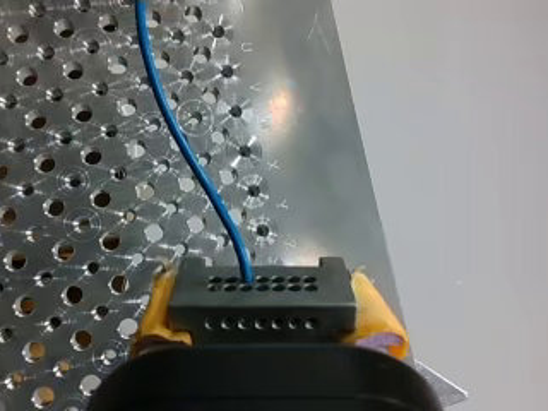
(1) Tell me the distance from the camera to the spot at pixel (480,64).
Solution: 30 cm
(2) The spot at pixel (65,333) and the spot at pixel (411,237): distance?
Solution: 18 cm
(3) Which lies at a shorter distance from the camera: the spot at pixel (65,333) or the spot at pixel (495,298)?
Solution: the spot at pixel (65,333)
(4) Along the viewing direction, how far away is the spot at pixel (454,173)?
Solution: 29 cm
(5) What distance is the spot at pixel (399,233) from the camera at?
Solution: 28 cm
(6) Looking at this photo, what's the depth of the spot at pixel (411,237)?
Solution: 28 cm
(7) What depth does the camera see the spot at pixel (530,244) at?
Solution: 30 cm
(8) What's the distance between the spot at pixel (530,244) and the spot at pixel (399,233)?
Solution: 8 cm
